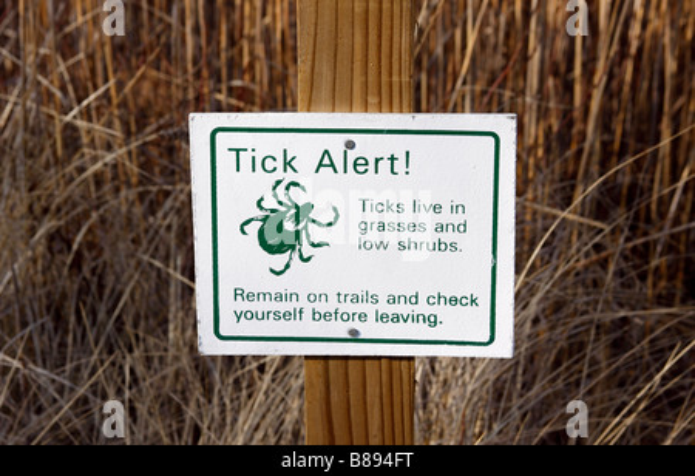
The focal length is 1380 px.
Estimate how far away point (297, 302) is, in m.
1.112
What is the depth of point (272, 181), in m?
1.098
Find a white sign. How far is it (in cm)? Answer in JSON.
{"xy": [354, 232], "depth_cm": 109.8}
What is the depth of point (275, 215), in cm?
110.1
